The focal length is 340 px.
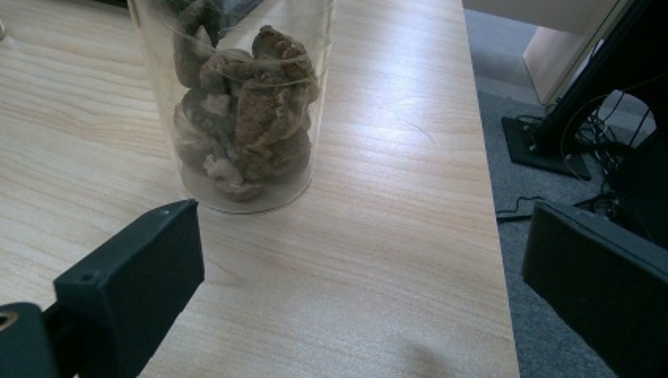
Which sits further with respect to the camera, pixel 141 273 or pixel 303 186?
pixel 303 186

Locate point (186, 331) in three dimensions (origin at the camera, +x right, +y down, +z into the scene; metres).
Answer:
(-0.048, 0.047, 0.112)

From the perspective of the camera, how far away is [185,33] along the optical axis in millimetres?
97

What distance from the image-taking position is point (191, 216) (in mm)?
82

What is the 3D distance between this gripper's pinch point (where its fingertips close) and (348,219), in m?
0.04

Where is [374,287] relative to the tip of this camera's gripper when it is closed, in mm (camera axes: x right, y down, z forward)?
(7, 29, 19)

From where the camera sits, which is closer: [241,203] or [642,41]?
[241,203]

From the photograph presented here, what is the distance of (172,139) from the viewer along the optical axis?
13.0 centimetres

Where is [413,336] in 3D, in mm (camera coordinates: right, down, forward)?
(29, 52, 120)

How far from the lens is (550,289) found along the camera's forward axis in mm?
83

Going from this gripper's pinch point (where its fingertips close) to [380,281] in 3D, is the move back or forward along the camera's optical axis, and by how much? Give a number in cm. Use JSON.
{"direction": "forward", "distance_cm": 2.1}

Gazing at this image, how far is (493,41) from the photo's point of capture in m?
2.04

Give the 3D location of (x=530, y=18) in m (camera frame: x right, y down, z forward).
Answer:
(0.860, -0.748, 1.475)

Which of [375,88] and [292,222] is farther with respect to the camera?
[375,88]

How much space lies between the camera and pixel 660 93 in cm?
107.2

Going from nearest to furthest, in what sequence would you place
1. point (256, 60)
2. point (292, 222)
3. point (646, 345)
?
point (646, 345) → point (256, 60) → point (292, 222)

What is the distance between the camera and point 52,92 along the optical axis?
186mm

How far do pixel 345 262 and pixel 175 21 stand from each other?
3.94 inches

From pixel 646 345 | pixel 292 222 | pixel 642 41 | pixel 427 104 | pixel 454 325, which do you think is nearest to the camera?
pixel 646 345

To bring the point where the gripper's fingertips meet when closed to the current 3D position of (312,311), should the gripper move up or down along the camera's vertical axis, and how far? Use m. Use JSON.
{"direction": "down", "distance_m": 0.035}

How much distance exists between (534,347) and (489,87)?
49.09 inches

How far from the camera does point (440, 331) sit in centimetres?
12.3

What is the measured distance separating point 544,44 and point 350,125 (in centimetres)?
201.5

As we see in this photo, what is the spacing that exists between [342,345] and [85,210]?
0.12 m

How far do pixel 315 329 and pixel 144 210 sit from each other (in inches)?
3.38

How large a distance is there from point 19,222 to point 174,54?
0.09 meters

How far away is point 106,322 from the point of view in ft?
0.18
